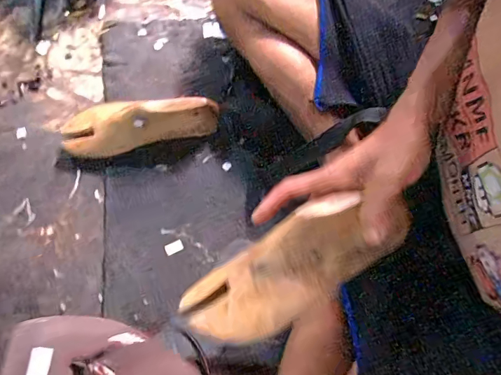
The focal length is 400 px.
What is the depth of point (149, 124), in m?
0.54
